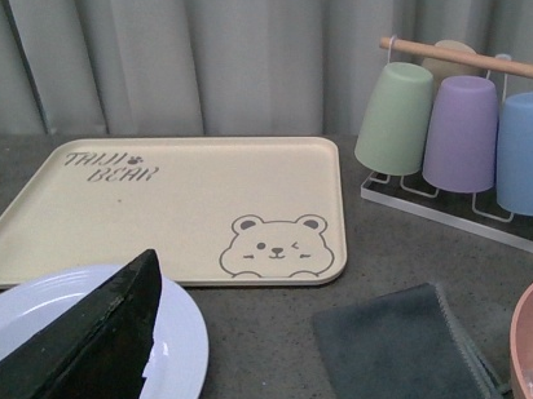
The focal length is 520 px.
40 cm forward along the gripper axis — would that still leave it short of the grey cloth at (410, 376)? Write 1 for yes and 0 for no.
0
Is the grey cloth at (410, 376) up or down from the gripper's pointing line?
Shift down.
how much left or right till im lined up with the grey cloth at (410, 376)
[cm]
Approximately 6.3 cm to the right.
